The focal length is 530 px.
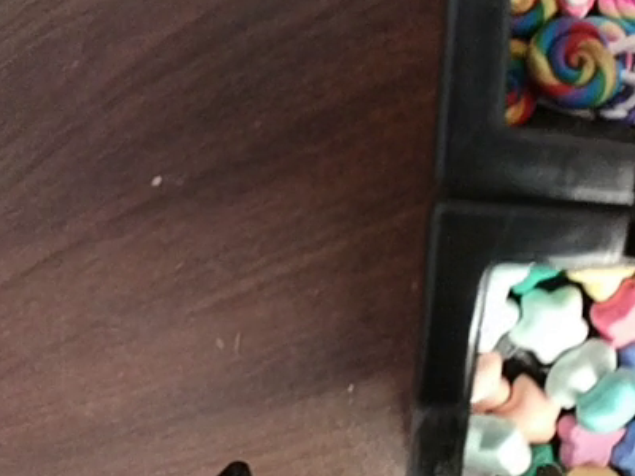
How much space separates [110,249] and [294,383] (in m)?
0.076

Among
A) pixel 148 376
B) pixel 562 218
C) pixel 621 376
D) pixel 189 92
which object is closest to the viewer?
pixel 562 218

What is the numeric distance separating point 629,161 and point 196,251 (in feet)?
0.428

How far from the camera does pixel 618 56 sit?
12.4 centimetres

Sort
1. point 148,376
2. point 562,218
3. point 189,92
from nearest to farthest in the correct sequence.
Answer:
1. point 562,218
2. point 189,92
3. point 148,376

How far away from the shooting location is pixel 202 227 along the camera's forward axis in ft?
0.543

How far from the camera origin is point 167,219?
0.547 ft

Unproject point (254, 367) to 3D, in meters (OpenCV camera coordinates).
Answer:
(-0.021, 0.043, 0.173)

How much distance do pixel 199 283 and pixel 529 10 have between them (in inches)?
5.05

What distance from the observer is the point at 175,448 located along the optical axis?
0.185m

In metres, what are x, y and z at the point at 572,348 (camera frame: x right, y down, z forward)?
(0.075, 0.034, 0.144)

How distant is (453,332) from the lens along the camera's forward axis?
0.081 m

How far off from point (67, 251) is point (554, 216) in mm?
159

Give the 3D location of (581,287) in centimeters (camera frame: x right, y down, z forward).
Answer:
(7.7, 1.5, 14.3)

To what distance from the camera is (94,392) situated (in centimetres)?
18.6

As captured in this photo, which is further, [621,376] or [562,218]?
[621,376]

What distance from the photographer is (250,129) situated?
15.7 centimetres

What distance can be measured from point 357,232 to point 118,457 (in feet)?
0.432

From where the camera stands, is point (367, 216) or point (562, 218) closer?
point (562, 218)

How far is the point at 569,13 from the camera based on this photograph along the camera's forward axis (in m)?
0.124

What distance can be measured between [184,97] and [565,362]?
0.460ft

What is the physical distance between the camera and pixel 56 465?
198mm

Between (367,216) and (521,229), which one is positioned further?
(367,216)
